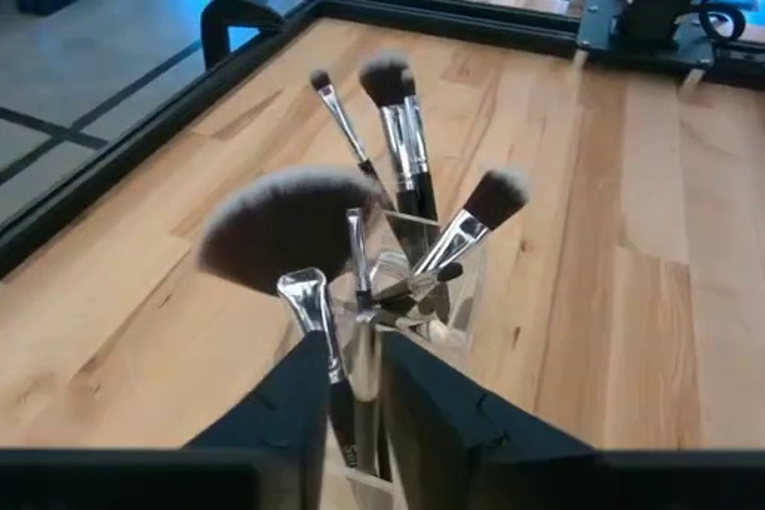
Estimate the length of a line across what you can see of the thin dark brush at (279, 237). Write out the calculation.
Actual size ≈ 5.1 cm
Edge pixels: (253, 287), (316, 167)
Size in the image = √((316 - 253)² + (287 - 167)²) = 136 px
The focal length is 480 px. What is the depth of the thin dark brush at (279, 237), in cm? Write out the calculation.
Distance = focal length · actual size / size in the image = 480 · 5.1 / 136 = 18.0 cm
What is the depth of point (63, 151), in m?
1.817
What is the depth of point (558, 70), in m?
0.504
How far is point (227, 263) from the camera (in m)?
0.180
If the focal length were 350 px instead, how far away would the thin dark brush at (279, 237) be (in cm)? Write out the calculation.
Distance = focal length · actual size / size in the image = 350 · 5.1 / 136 = 13.1 cm
